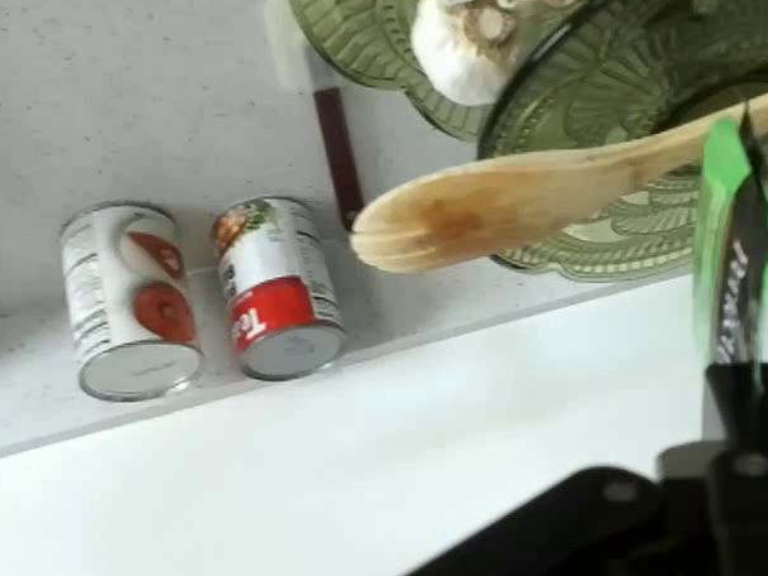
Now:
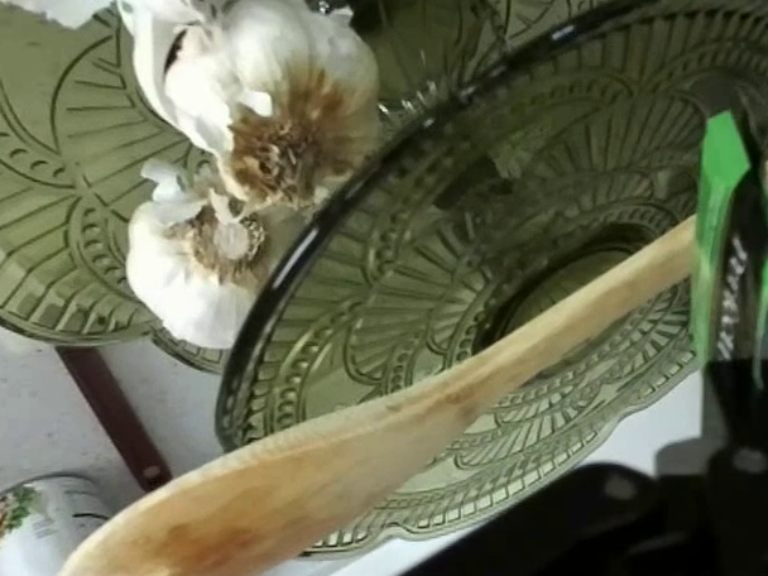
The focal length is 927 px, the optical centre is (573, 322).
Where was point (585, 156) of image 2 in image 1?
[764, 4]
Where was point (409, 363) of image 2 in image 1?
[606, 131]
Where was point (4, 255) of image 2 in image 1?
[333, 3]
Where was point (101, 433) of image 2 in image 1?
[326, 173]
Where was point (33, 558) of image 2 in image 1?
[264, 254]
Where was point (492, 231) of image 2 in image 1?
[686, 45]
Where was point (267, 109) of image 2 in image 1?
out of view
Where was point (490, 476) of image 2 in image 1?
[633, 246]
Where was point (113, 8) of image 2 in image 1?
out of view
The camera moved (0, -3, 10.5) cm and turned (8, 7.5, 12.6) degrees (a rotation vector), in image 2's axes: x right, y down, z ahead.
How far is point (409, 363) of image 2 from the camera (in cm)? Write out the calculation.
In image 1: (606, 131)
Lens distortion: small
Without the rotation = (606, 131) rotated by (-8, -7.5, -12.6) degrees = (458, 272)
Parallax in y = 272 - 363 = -91 px
Pixels from centre = 272 - 322 = -50 px
Depth = (focal length · move down - pixels from centre · move ahead) / parallax = (927 · (-3) - (-50) · 10.5) / (-91) = (-2781 - (-525)) / (-91) = -2256 / (-91) = 24.8 cm
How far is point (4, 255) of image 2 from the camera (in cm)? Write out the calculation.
In image 1: (333, 3)
Lens distortion: small
Without the rotation = (333, 3) rotated by (-8, -7.5, -12.6) degrees = (158, 203)
Parallax in x = 158 - 4 = 154 px
Pixels from centre = 158 - 573 = -415 px
Depth = (focal length · move right - pixels from centre · move ahead) / parallax = (927 · 0 - (-415) · 10.5) / 154 = (0 - (-4357.5)) / 154 = 4357.5 / 154 = 28.3 cm
